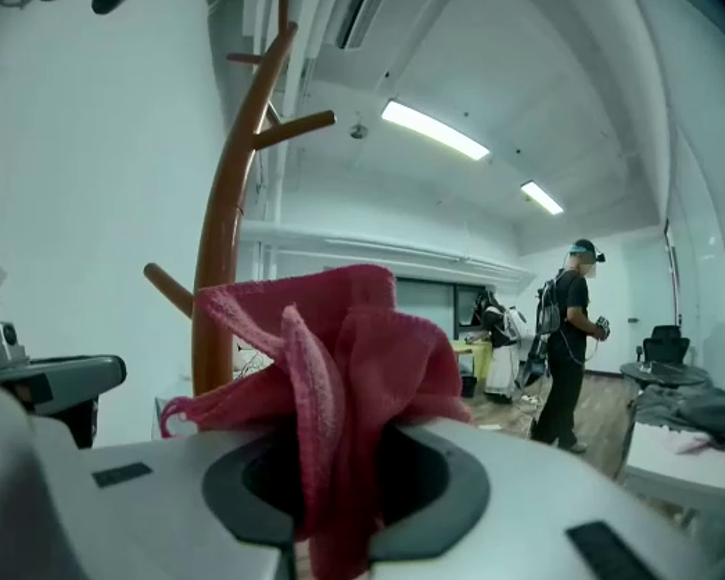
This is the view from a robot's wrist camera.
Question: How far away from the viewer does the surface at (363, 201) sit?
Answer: 2.96 meters

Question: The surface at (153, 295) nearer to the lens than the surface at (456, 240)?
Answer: Yes

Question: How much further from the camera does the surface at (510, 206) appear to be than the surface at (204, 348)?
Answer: 3.64 meters

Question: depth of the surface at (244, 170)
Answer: 0.16 meters

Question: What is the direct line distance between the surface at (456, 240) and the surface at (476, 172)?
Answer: 1.18 meters

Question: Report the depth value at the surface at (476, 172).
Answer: 2.95 meters

